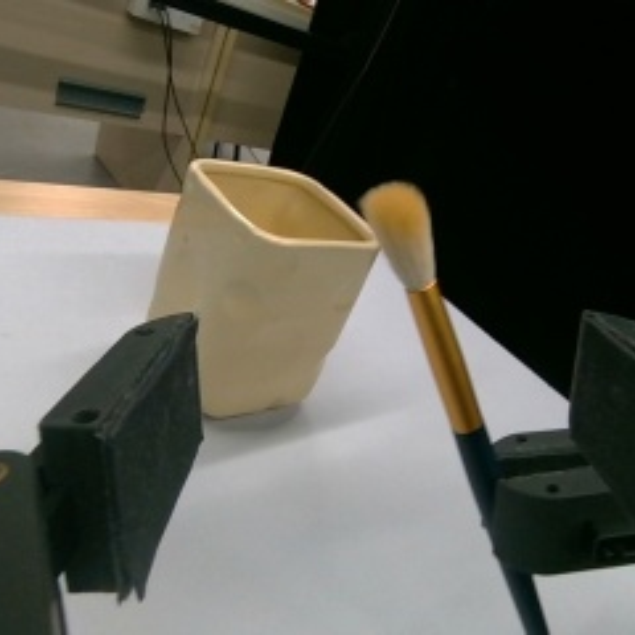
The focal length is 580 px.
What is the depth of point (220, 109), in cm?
155.1
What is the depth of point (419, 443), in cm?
34.1
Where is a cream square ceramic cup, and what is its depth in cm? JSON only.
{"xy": [271, 247], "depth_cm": 23.6}
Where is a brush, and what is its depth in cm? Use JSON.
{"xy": [392, 205], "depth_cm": 10.7}
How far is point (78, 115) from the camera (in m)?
1.365
